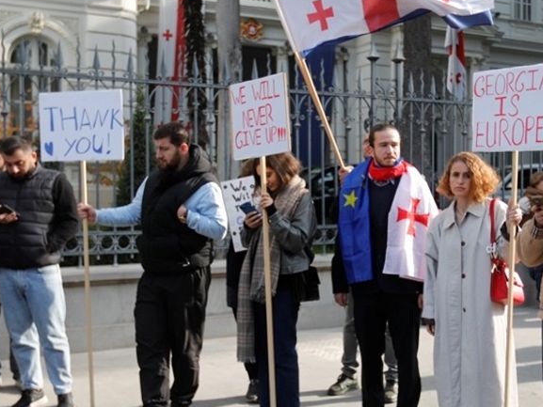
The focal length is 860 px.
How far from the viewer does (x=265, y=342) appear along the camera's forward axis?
568cm

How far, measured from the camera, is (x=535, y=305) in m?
11.1

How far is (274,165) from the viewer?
5.78 m

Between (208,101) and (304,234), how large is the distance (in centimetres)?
342

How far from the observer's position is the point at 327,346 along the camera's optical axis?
8.69 m

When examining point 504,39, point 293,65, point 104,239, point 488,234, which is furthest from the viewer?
point 504,39

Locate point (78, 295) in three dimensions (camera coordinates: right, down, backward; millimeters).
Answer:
(-1827, 881, -8375)

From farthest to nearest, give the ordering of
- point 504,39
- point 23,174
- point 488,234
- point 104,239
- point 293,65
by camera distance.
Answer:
point 504,39 → point 293,65 → point 104,239 → point 23,174 → point 488,234

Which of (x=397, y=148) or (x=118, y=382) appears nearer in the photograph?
(x=397, y=148)

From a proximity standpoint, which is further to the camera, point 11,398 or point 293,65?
point 293,65

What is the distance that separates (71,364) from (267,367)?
3314mm

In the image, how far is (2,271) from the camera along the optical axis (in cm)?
651

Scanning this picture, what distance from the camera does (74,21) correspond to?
23004mm

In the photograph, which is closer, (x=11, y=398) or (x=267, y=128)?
(x=267, y=128)

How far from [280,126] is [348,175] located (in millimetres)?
638

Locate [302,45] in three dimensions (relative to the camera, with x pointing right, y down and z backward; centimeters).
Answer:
(21, -104, -566)

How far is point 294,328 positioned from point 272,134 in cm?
128

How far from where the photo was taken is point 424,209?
560 centimetres

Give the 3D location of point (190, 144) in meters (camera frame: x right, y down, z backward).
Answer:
(-0.54, -0.40, -5.90)

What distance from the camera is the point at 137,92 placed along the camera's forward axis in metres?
9.36

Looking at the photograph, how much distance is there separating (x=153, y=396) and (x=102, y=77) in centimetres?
343

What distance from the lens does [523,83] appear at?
4.93 m

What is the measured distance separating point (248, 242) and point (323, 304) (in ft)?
13.4
